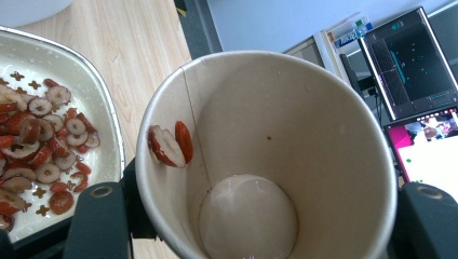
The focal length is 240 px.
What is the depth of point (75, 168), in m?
0.182
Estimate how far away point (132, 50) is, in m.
0.395
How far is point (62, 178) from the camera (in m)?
0.173
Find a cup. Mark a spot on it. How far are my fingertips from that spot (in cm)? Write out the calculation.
Where the fingertips would meet: at (246, 143), depth ≈ 11.2 cm
Cup: at (265, 157), depth ≈ 14.3 cm
Ahead = object depth − fingertip depth = 14.3 − 11.2 = 3.1 cm
Right of the fingertips ≈ 1.4 cm
Down from the fingertips ≈ 1.0 cm
Straight-line distance = √(ahead² + right² + down²) = √(3.1² + 1.4² + 1.0²) = 3.5 cm
